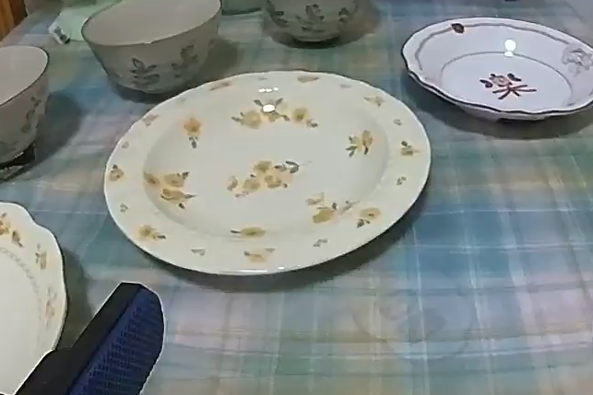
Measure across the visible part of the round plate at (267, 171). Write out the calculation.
True size ≈ 20.0 cm
Edges: (103, 193), (431, 152)
Size in pixels = √((431 - 103)² + (193 - 152)²) = 331 px
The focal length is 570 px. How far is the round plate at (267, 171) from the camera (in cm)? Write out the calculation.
Depth = focal length · true size / size in pixels = 570 · 20.0 / 331 = 34.4 cm
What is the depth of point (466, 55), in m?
0.508
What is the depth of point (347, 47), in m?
0.543
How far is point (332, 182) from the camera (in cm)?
36.0
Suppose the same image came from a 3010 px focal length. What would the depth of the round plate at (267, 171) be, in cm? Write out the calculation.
Depth = focal length · true size / size in pixels = 3010 · 20.0 / 331 = 181.9 cm
